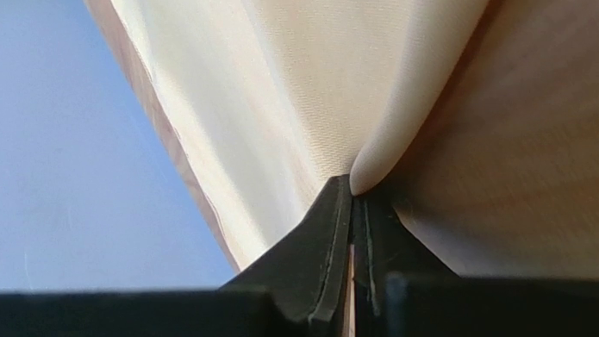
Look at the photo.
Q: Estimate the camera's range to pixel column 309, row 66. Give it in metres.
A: about 0.147 m
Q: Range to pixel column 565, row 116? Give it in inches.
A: about 3.1 in
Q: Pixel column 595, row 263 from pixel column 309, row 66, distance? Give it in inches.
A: about 3.3 in
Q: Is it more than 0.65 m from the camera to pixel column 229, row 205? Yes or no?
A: no
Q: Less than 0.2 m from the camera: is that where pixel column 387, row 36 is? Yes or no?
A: yes
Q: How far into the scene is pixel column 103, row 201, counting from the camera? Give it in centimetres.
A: about 64.2 cm
